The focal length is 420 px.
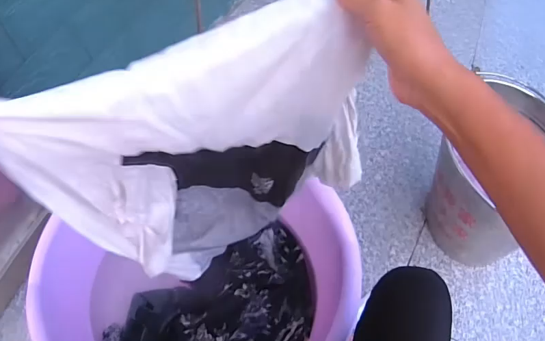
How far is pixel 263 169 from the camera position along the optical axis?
453mm

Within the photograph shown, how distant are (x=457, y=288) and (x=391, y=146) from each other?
1.227 feet

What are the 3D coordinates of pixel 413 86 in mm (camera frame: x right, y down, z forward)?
(97, -59, 273)

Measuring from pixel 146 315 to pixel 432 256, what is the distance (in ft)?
1.991

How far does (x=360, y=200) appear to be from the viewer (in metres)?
0.925

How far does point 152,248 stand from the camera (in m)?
0.433

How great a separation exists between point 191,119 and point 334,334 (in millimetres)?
409

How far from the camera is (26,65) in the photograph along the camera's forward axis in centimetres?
72.1

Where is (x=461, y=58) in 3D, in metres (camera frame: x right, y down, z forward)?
(0.605, -0.370, 1.203)

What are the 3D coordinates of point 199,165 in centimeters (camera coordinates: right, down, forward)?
(-7.4, -0.5, 42.5)

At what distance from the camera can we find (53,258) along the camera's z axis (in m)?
0.679

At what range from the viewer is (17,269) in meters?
0.802

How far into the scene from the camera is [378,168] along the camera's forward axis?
968 millimetres

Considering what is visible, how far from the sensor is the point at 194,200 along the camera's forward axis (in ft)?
1.605

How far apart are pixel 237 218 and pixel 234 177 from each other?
0.079 m

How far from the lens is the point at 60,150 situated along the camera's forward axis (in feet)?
1.072
